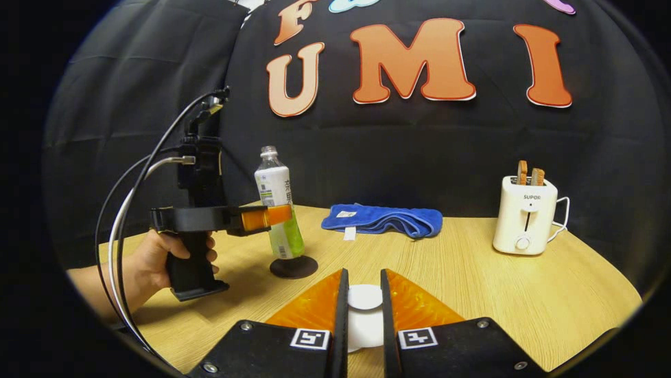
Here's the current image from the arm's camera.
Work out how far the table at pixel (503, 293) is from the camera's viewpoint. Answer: Approximately 21.8 centimeters
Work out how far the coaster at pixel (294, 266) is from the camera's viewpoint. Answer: Approximately 40.5 centimeters
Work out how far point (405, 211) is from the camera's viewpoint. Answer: Approximately 53.1 centimeters
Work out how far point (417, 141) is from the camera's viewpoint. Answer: Approximately 55.9 centimeters
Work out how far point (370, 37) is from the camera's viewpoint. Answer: Approximately 54.5 centimeters
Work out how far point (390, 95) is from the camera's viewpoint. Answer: Approximately 56.3 centimeters
